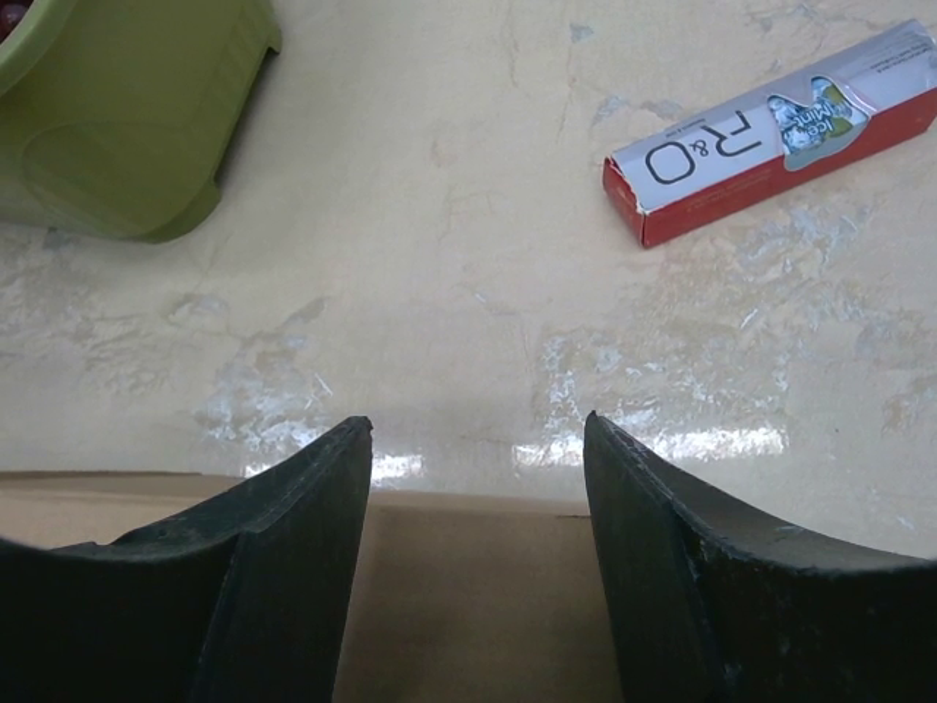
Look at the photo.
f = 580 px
Seen from the wrist camera, is moving the green tub located at (125, 91) toward the box located at (835, 113) a move to the right or to the left?
[1] right
[2] left
1
Would a 50 centimetres advance of the gripper leave its fingertips short of the spot where they're even with the green tub located at (125, 91)?
[1] No
[2] Yes
1
